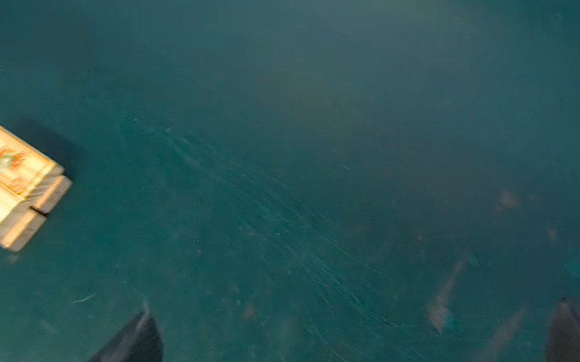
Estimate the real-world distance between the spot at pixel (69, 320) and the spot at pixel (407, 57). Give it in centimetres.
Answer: about 32.7 cm
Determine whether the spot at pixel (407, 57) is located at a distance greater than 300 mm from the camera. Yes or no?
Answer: yes
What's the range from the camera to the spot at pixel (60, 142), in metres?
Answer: about 0.349 m
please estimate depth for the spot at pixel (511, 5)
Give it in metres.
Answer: about 0.400 m
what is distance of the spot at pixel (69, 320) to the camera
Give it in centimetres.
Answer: about 31.4 cm
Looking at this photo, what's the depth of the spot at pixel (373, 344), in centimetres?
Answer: about 30.9 cm
